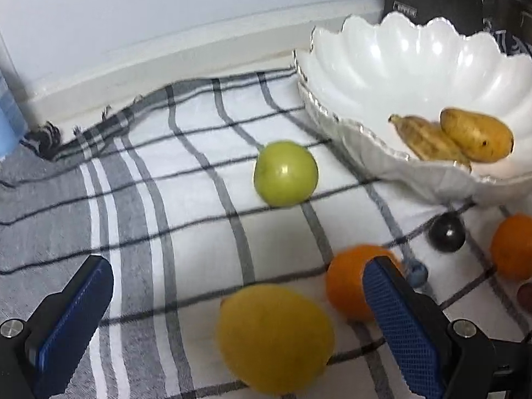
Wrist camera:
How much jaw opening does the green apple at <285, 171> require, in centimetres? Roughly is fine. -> Around 5 centimetres
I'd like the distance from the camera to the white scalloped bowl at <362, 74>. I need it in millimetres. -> Around 352 millimetres
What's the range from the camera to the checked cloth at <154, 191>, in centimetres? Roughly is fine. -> Around 29 centimetres
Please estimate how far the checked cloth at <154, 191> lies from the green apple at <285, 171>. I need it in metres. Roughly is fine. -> Around 0.12 metres
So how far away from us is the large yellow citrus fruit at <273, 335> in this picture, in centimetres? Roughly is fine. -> Around 14 centimetres
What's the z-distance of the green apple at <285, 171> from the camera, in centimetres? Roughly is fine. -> Around 23 centimetres
